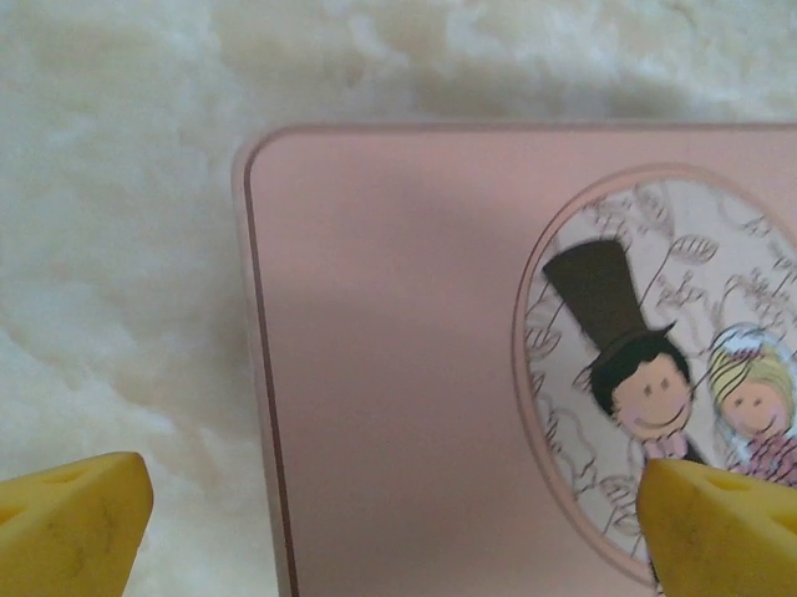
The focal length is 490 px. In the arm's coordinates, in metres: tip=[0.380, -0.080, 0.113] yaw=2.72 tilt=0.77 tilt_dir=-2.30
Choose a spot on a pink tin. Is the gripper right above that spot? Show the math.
Pink tin: at (399, 311)
Going straight down, the gripper lands at: (376, 476)
Offset right in the picture ≈ 0.004 m
Offset up in the picture ≈ 0.037 m
Picture right, in the arm's axes = (cos(yaw), sin(yaw)) = (cos(2.72), sin(2.72)) = (-0.912, 0.409)
Picture up, in the arm's axes = (-sin(yaw), cos(yaw)) = (-0.409, -0.912)
Move = offset right · picture right + offset up · picture up = 0.004 · (-0.912, 0.409) + 0.037 · (-0.409, -0.912) = (-0.019, -0.032) m
Goal = tip + move = (0.380, -0.080) + (-0.019, -0.032) = (0.361, -0.112) m
Length of the move = √((-0.019)² + (-0.032)²) = 0.037 m
Lined up (within 0.02 m)? 0.037 ≥ 0.02, so no
